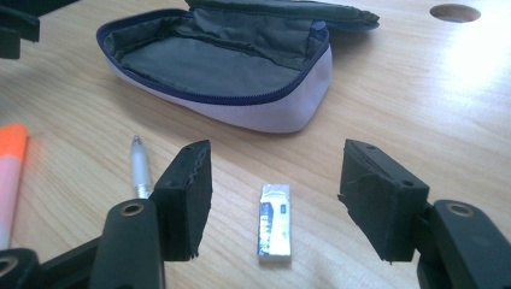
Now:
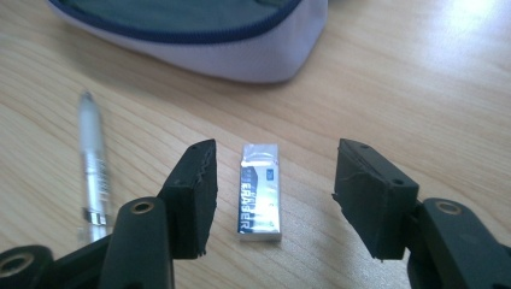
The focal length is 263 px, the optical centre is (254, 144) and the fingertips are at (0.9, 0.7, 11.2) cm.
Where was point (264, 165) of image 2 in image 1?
[279, 201]
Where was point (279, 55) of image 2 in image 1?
[291, 113]
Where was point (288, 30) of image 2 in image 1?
[299, 93]
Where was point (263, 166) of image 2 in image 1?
[278, 202]
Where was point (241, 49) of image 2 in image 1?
[262, 109]
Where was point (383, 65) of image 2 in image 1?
[379, 119]
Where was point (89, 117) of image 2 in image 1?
[139, 157]
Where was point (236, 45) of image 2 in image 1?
[258, 106]
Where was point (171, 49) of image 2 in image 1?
[206, 106]
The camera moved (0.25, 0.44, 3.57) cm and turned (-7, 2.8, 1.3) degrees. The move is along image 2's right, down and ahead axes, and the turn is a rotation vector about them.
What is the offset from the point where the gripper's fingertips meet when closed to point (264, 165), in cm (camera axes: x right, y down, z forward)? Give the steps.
Same point in image 1: (279, 201)
Lens distortion: small
With the camera's turn undone = (279, 201) rotated by (7, -2.8, -1.3) degrees = (267, 168)
Disparity in x = 267 − 264 = 3 px, too small to triangulate
Depth by eye ≈ 12.0 cm
Right of the camera = (x − centre x) × depth / focal length = (264 − 254) × 12.0 / 263 = 0.5 cm
Down from the camera = (y − centre y) × depth / focal length = (165 − 144) × 12.0 / 263 = 1.0 cm
Offset = (right, down, depth) − fingertips = (0.5, 1.0, 12.0) − (0.9, 0.7, 11.2) = (-0.4, 0.3, 0.8) cm
Would closing now pinch that exact spot? maybe
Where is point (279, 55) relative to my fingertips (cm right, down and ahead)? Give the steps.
Same point in image 1: (291, 113)
Lens distortion: small
With the camera's turn undone = (291, 113) rotated by (7, -2.8, -1.3) degrees = (278, 79)
Disparity in y = 79 − 55 = 24 px
Pixels from centre = 79 − 144 = -65 px
Depth = (focal length × move down − pixels from centre × move ahead) / disparity = (263 × 0.44 − (-65) × 3.57) / 24 = (115.72 − (-232.05)) / 24 = 347.77 / 24 = 14.5 cm
Right of the camera = (x − centre x) × depth / focal length = (279 − 254) × 14.5 / 263 = 1.4 cm
Down from the camera = (y − centre y) × depth / focal length = (55 − 144) × 14.5 / 263 = -4.9 cm
Offset = (right, down, depth) − fingertips = (1.4, -4.9, 14.5) − (0.9, 0.7, 11.2) = (0.5, -5.6, 3.3) cm
Would closing now pinch that exact spot? no
